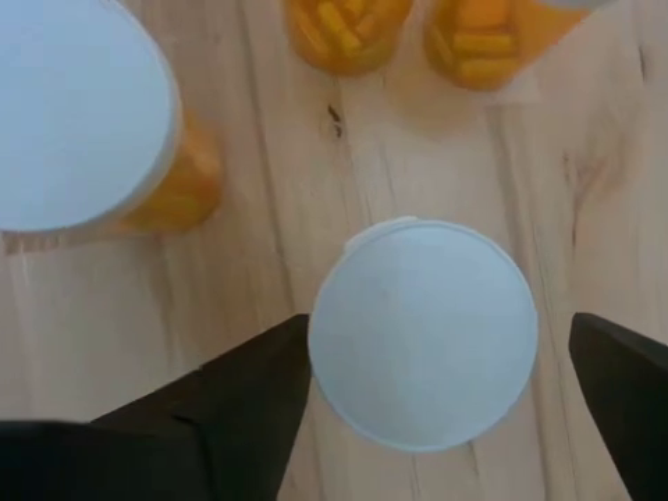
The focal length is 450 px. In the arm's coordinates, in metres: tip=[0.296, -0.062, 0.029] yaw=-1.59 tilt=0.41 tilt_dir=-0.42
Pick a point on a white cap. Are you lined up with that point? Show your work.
White cap: at (425, 322)
Spot straight below the gripper: (443, 329)
Error right in the picture ≈ -0.010 m
Error up in the picture ≈ 0.006 m
Picture right, in the arm's axes = (cos(yaw), sin(yaw)) = (cos(-1.59), sin(-1.59)) = (-0.019, -1.000)
Picture up, in the arm's axes = (-sin(yaw), cos(yaw)) = (1.000, -0.019)
Move = error right · picture right + error up · picture up = -0.010 · (-0.019, -1.000) + 0.006 · (1.000, -0.019) = (0.006, 0.010) m
Goal = tip + move = (0.296, -0.062) + (0.006, 0.010) = (0.302, -0.052) m
Distance to move = √(0.006² + 0.010²) = 0.012 m
Lined up (within 0.02 m)? 0.012 < 0.02, so yes
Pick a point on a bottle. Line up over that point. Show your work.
Bottle: at (341, 29)
Spot straight below the gripper: (443, 329)
Error right in the picture ≈ -0.025 m
Error up in the picture ≈ 0.087 m
Picture right, in the arm's axes = (cos(yaw), sin(yaw)) = (cos(-1.59), sin(-1.59)) = (-0.019, -1.000)
Picture up, in the arm's axes = (-sin(yaw), cos(yaw)) = (1.000, -0.019)
Move = error right · picture right + error up · picture up = -0.025 · (-0.019, -1.000) + 0.087 · (1.000, -0.019) = (0.087, 0.023) m
Goal = tip + move = (0.296, -0.062) + (0.087, 0.023) = (0.383, -0.039) m
Distance to move = √(0.087² + 0.023²) = 0.090 m
Lined up to begin with (within 0.02 m)? 0.090 ≥ 0.02, so no
